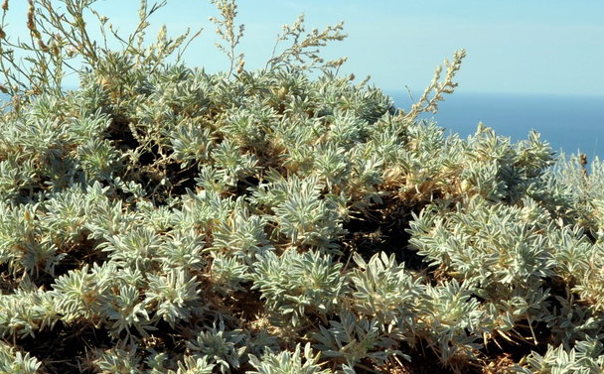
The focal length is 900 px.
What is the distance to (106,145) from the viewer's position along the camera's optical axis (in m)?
3.87

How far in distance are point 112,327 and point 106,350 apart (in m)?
0.12

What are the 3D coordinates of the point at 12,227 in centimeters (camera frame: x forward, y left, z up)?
(328, 109, -15)

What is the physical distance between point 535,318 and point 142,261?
57.1 inches

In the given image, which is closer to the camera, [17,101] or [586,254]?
[586,254]

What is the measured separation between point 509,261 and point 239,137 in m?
1.30

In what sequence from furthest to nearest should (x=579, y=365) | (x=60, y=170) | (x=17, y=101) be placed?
(x=17, y=101), (x=60, y=170), (x=579, y=365)

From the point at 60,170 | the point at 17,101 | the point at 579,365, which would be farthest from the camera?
the point at 17,101

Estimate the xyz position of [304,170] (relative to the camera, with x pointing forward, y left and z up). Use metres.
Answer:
(3.80, -0.01, 0.07)

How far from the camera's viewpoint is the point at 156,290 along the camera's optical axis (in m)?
3.09

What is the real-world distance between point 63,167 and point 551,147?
2.21 m

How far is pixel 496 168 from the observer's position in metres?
3.88

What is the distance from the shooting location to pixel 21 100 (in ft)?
14.8

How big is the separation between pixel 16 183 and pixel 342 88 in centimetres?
179

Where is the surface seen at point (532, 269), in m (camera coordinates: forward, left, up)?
(3.28, -0.81, -0.29)

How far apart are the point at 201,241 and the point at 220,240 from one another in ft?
0.33

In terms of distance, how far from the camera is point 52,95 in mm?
4191

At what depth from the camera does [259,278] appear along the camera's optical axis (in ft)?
10.3

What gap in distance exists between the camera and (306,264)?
311 cm

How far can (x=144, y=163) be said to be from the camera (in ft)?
13.7

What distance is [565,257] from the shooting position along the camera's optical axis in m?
3.39

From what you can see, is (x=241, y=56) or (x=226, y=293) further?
(x=241, y=56)

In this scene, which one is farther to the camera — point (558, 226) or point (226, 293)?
point (558, 226)
